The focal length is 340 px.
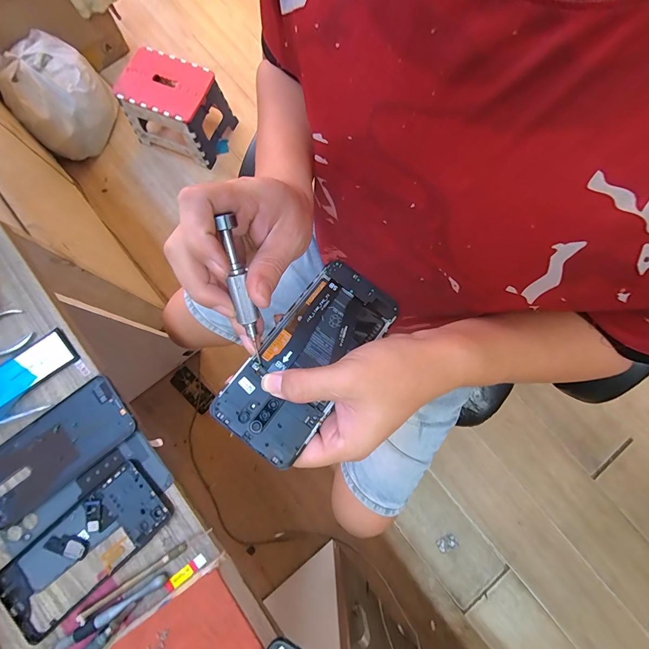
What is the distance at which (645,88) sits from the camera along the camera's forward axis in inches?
5.72

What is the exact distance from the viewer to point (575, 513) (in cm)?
101.9

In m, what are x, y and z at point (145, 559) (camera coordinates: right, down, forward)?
(-0.178, 0.234, 0.336)

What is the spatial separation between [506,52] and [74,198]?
1507 mm

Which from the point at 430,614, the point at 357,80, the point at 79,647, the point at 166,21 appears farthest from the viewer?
the point at 166,21

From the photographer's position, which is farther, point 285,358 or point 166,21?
point 166,21

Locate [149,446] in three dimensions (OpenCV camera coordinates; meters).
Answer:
(-0.186, 0.129, 0.359)

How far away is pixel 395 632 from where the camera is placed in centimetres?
78.7

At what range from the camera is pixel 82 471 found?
0.35 meters

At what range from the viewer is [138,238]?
47.17 inches

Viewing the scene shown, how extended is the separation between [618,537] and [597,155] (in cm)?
136.3

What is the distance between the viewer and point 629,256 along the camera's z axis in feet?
0.62

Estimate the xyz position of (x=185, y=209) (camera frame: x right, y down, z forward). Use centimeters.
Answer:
(-8.1, -6.7, 19.7)

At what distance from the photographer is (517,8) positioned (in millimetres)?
155

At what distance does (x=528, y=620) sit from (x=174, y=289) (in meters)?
1.50

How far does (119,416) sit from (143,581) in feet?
0.53

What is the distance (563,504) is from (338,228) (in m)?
1.15

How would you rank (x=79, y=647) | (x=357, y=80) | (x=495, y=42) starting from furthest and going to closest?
(x=79, y=647), (x=357, y=80), (x=495, y=42)

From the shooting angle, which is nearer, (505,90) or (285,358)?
(505,90)

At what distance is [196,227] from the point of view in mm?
197

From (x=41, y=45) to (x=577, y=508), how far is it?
7.126ft

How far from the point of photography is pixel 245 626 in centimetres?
29.4

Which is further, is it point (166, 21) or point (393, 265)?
point (166, 21)
